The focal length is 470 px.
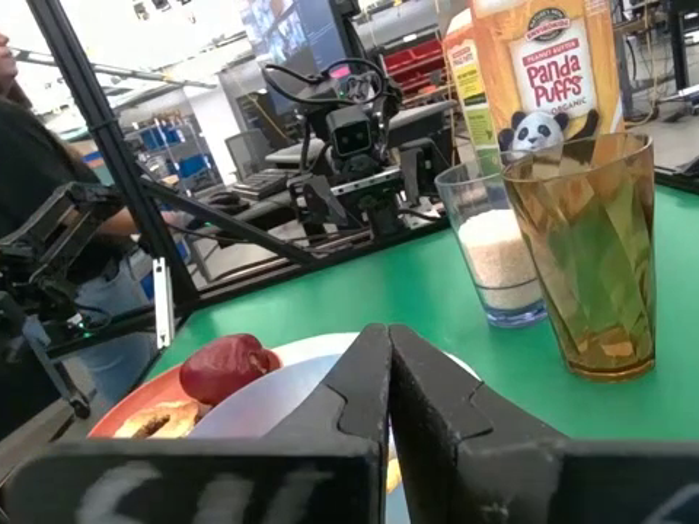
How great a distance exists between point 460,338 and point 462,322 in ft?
0.10

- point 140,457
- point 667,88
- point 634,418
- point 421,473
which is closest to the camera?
point 140,457

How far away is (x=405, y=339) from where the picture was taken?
3.66 inches

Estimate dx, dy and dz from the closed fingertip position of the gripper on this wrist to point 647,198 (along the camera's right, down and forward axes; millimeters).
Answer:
(174, -58, 181)

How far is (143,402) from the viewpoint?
0.47 meters

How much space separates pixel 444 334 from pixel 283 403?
17.8cm

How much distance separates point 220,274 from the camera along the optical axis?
2.837ft

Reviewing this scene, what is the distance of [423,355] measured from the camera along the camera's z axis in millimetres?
87

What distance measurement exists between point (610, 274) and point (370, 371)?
0.931 feet

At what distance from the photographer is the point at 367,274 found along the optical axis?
0.69 meters

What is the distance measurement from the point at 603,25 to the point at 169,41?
16.241 feet

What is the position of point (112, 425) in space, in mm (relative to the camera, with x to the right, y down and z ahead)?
(-230, 159, 447)

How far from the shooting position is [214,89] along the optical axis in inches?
187.78

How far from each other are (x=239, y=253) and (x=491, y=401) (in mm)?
825

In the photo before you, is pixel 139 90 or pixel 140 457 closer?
pixel 140 457

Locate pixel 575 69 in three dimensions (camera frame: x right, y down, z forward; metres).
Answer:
(0.259, -0.221, 0.542)

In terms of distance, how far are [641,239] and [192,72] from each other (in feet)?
16.89

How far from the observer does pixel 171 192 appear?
745 millimetres

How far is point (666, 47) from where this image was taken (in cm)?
414.0

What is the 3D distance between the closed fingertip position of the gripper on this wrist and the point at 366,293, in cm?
51.6

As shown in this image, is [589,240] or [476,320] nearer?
[589,240]

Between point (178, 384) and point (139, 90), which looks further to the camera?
point (139, 90)

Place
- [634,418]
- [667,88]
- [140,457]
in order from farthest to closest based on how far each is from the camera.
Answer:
1. [667,88]
2. [634,418]
3. [140,457]

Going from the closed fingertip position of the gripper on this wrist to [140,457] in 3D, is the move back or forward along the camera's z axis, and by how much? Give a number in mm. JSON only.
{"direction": "back", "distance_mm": 75}

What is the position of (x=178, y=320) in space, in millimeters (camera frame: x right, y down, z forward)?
(-286, 99, 778)

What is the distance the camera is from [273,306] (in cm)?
69.7

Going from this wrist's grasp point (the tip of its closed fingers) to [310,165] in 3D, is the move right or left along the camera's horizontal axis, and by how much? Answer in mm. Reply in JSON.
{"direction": "left", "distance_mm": 58}
